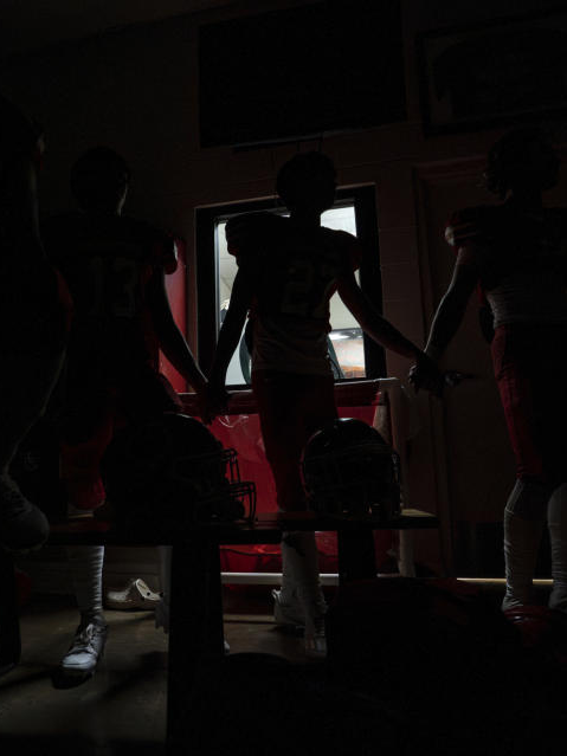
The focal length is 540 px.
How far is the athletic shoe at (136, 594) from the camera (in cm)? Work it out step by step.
Edge pixels: (104, 595), (160, 594)
Actual span across the line of sight: about 29.7 cm
Span in pixels = sqrt((160 - 104)^2 + (595 - 594)^2) = 56 px
Distance from the camera = focal length * actual span / span in pixels = 540 * 29.7 / 56 = 286.4 cm
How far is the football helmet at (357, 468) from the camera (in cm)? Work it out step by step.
Edge pixels: (348, 418), (348, 517)
Actual span across the line of sight: about 26.8 cm
Span in pixels = 517 - 418 = 99 px
Distance from the camera = focal length * actual span / span in pixels = 540 * 26.8 / 99 = 146.2 cm
